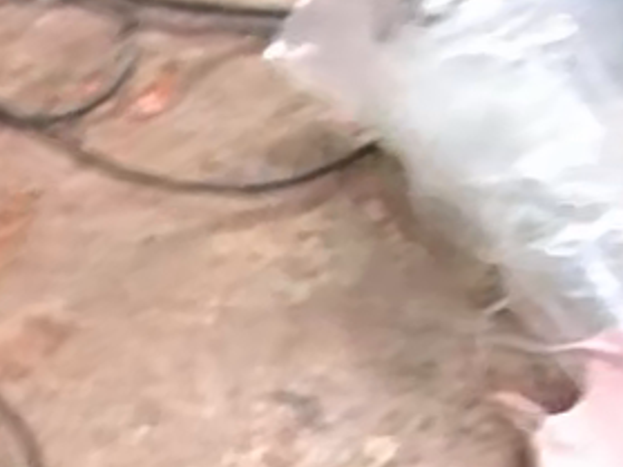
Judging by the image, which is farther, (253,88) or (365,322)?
(253,88)

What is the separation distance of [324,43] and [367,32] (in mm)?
32

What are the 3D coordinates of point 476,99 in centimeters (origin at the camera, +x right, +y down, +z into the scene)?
(7.8, -6.5, 71.0)

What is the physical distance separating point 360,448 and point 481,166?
152 mm

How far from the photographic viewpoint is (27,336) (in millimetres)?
668

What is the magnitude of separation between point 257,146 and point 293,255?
0.08 metres

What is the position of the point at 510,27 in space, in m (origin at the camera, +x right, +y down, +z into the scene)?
(0.094, -0.099, 0.710)

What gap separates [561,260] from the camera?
2.265 ft

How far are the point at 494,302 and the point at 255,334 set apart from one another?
11.5cm

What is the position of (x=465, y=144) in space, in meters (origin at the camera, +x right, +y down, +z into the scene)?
(0.074, -0.044, 0.721)

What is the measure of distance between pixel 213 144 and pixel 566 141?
0.18 meters

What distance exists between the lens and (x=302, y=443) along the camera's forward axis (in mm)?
660

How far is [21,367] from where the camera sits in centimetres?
65.6

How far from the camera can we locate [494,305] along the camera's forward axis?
0.71 metres

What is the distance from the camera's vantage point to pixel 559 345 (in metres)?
0.69

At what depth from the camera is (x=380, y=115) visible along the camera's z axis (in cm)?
76.5

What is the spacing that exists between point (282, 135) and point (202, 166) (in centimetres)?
4.8

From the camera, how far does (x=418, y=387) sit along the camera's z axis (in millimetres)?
696

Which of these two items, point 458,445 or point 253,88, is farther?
point 253,88

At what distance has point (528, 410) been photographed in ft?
2.22
